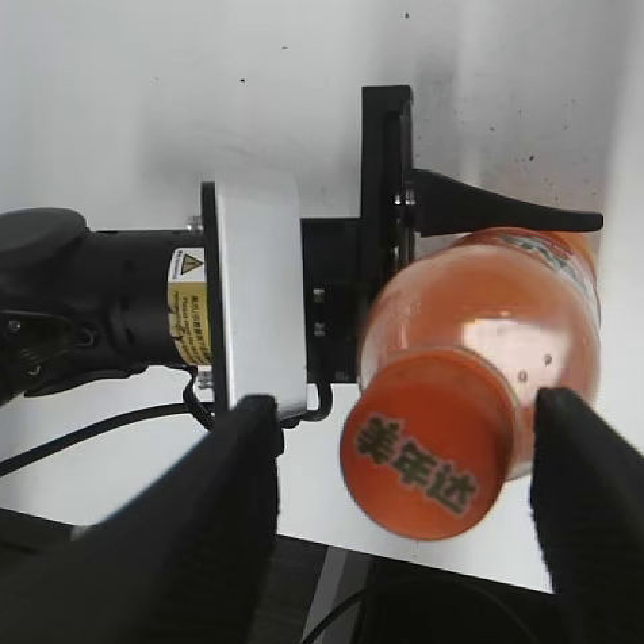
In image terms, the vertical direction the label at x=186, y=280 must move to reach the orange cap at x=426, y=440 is down.
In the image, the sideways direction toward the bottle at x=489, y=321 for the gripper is right.
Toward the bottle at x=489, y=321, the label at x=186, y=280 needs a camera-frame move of 92 mm right, 10 mm down and 102 mm back.
